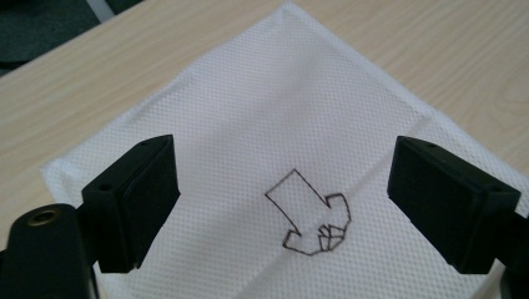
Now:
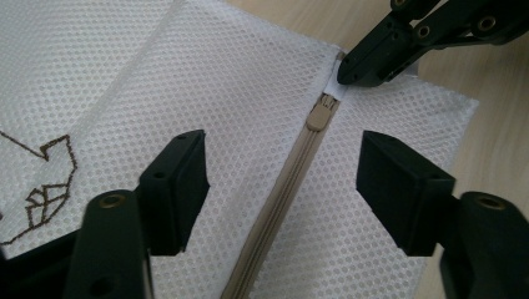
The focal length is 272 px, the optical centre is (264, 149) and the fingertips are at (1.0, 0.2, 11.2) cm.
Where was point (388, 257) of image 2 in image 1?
out of view
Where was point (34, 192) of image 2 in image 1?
[322, 226]
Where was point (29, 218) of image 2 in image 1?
[320, 243]
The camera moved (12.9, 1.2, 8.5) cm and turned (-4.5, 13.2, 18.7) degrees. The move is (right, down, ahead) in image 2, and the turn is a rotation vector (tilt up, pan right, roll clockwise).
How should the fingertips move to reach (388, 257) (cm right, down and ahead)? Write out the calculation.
Match in image 1: out of view, so can't triangulate
Depth ≈ 14.0 cm
Right of the camera = (x - centre x) × depth / focal length = (388 - 264) × 14.0 / 272 = 6.4 cm
Down from the camera = (y - centre y) × depth / focal length = (257 - 149) × 14.0 / 272 = 5.6 cm
From the fingertips = (right, down, depth) - fingertips = (6.4, 5.6, 14.0) - (1.0, 0.2, 11.2) = (5.4, 5.4, 2.8) cm
If I closed now, would that point be between the fingertips? no
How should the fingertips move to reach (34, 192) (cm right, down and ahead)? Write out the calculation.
Match in image 1: (322, 226)
Lens distortion: small
Without the rotation = (322, 226) rotated by (4.5, -13.2, -18.7) degrees = (276, 190)
Shift in x = 276 - 34 = 242 px
Pixels from centre = 276 - 264 = 12 px
Depth = (focal length × move right - pixels from centre × move ahead) / shift = (272 × 12.9 - 12 × 8.5) / 242 = (3508.8 - 102) / 242 = 3406.8 / 242 = 14.1 cm
Right of the camera ≈ -12.1 cm
Down from the camera ≈ 2.2 cm
From the fingertips = (right, down, depth) - fingertips = (-12.1, 2.2, 14.1) - (1.0, 0.2, 11.2) = (-13.1, 2.0, 2.9) cm
If I closed now, would that point be between the fingertips? no
